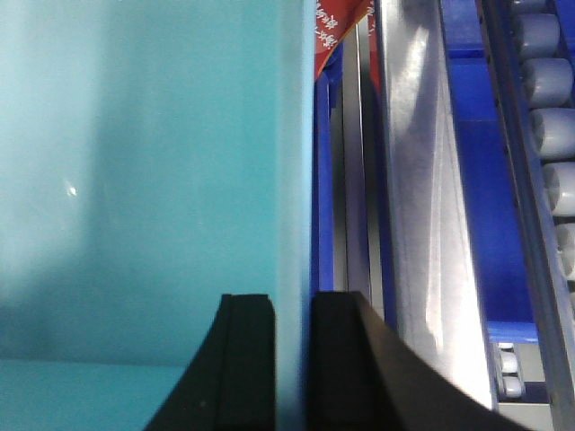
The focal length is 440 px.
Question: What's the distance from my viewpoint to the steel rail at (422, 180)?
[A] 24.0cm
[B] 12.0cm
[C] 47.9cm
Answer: A

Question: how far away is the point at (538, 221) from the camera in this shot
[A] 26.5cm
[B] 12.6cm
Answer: A

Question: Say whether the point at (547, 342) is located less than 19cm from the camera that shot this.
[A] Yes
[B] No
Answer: B

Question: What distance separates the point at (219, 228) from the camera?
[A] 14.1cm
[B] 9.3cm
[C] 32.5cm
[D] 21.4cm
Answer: D

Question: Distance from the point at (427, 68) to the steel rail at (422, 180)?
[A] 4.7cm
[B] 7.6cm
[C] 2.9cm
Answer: B

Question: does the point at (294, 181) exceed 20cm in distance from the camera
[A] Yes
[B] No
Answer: B

